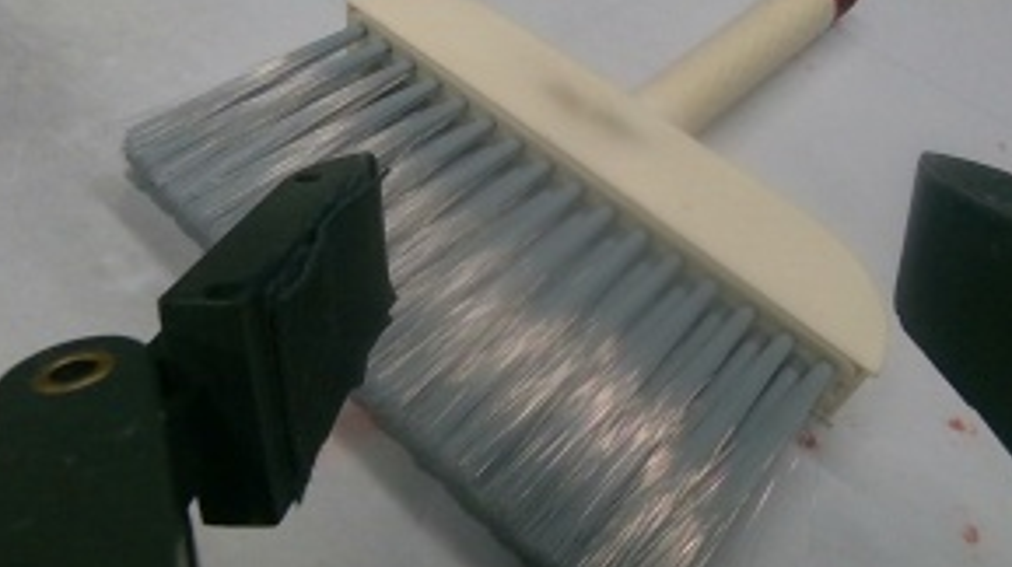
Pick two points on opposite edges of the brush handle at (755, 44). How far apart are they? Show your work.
Actual span ~ 2.0 cm
Edges: (735, 18), (774, 67)
Span in the image = sqrt((774 - 735)**2 + (67 - 18)**2) = 63 px
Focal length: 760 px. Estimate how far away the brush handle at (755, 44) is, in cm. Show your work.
Depth = focal length * actual span / span in the image = 760 * 2.0 / 63 = 24.1 cm
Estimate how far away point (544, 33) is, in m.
0.254
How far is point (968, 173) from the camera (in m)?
0.091
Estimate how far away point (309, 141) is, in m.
0.174
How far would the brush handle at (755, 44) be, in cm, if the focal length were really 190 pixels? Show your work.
Depth = focal length * actual span / span in the image = 190 * 2.0 / 63 = 6.0 cm
